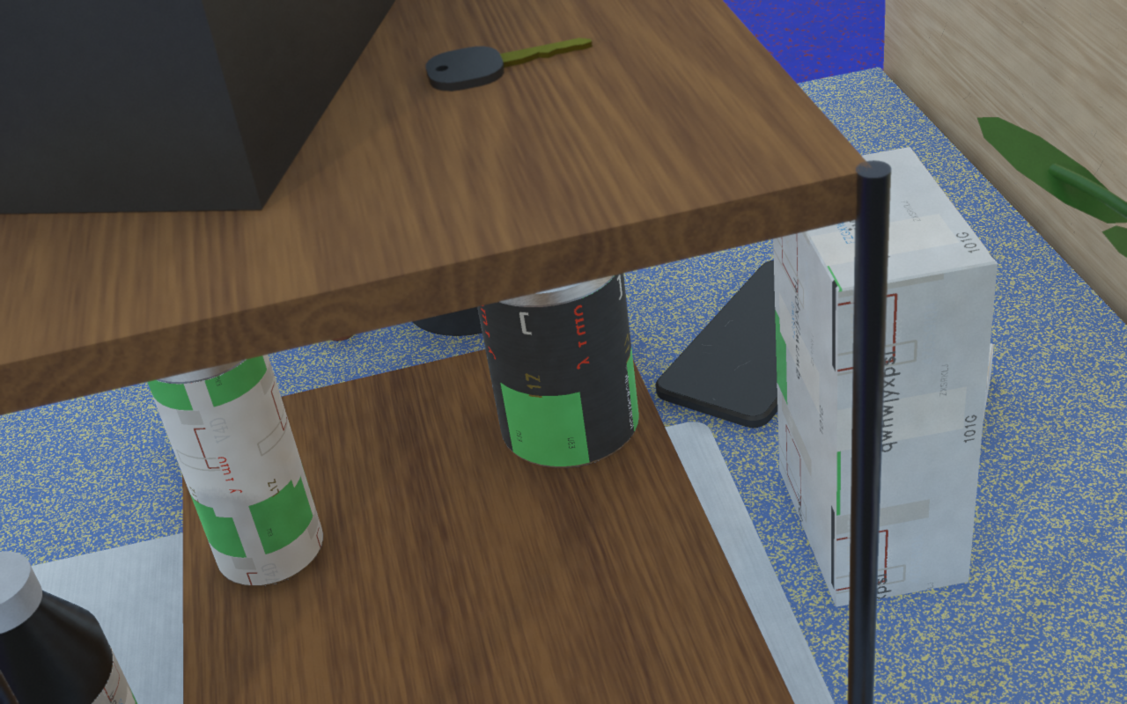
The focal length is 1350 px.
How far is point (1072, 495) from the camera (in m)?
0.659
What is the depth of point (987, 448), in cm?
69.3
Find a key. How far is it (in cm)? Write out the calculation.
Pixel: (488, 63)
Opposite edges: (427, 76), (592, 43)
Size in the image = √((592 − 427)² + (76 − 43)²) = 168 px
True size ≈ 5.1 cm
Depth = focal length × true size / size in the image = 1350 × 5.1 / 168 = 41.0 cm
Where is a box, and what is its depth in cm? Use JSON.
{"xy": [917, 385], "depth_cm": 54.8}
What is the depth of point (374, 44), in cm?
43.7
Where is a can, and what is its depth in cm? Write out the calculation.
Pixel: (563, 372)
Opposite edges: (493, 390), (632, 364)
Size in the image = √((632 − 493)² + (390 − 364)²) = 141 px
True size ≈ 7.1 cm
Depth = focal length × true size / size in the image = 1350 × 7.1 / 141 = 68.0 cm
